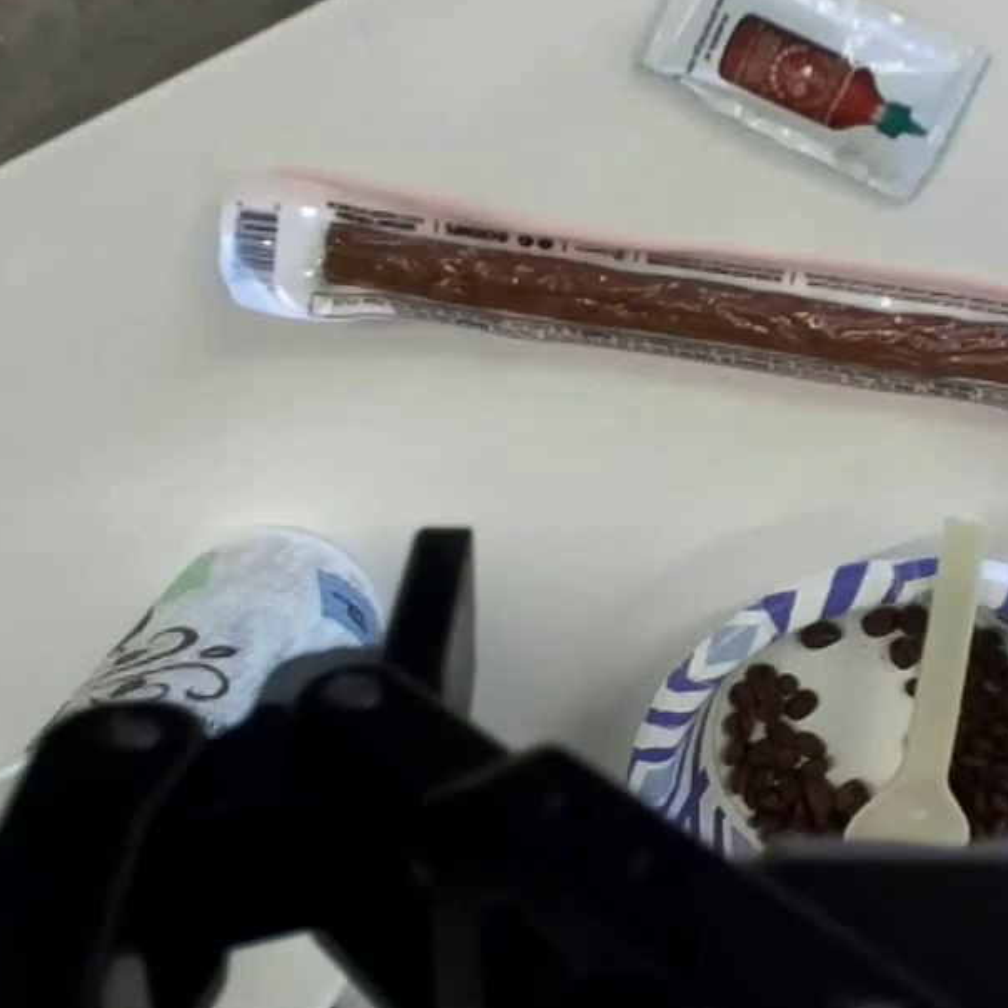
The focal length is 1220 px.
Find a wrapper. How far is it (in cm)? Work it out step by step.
Position in the image: (334, 252)
Edges: (721, 364), (736, 255)
Size in the image = sqrt((736 - 721)**2 + (364 - 255)**2) = 110 px
Physical size ~ 2.7 cm
Depth = focal length * physical size / size in the image = 1220 * 2.7 / 110 = 29.9 cm
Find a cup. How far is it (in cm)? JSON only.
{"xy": [267, 603], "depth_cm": 30.2}
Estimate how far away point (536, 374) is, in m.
0.32
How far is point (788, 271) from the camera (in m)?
0.31
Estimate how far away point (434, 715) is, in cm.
11.3
